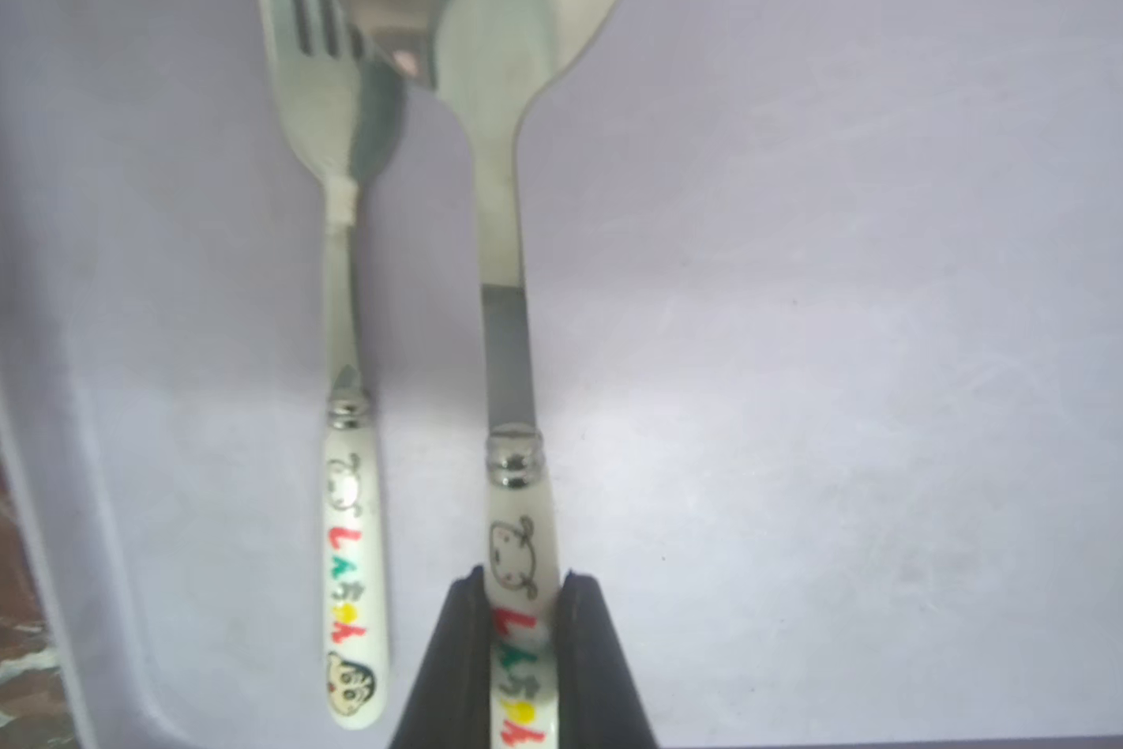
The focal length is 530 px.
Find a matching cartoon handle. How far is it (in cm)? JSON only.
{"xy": [356, 637], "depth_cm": 12.4}
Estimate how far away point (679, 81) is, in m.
0.101
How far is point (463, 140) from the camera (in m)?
0.103
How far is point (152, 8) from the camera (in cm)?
9.5
